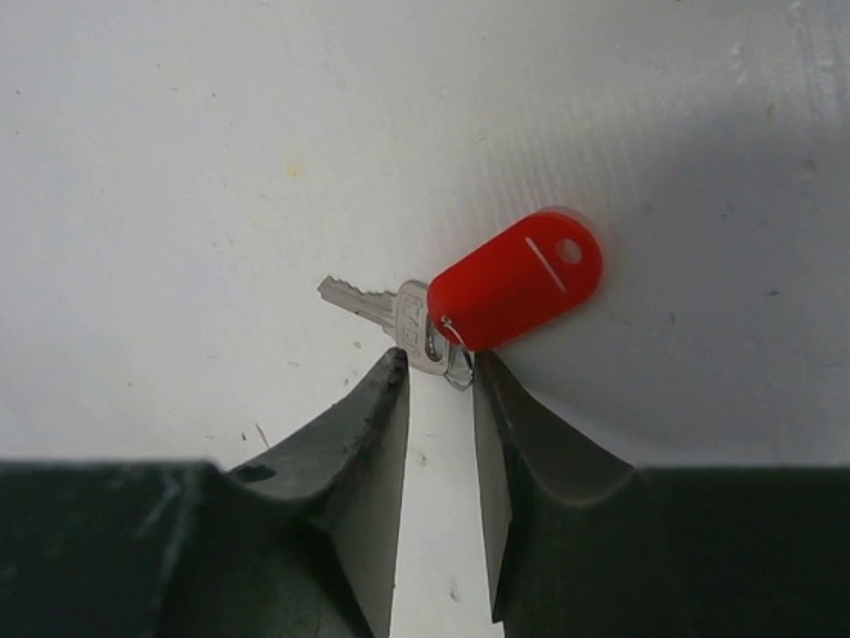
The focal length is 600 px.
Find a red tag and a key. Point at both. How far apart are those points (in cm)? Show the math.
Red tag: pixel (539, 270), depth ≈ 12.6 cm
Key: pixel (399, 313), depth ≈ 16.5 cm
Difference across the image ≈ 3.4 cm
Depth difference = 16.5 − 12.6 = 3.9 cm
Straight-line distance = √(difference across the image² + depth difference²) = √(3.4² + 3.9²) = 5.2 cm
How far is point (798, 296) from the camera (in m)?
0.10
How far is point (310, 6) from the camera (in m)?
0.15
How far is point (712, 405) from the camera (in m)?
0.12
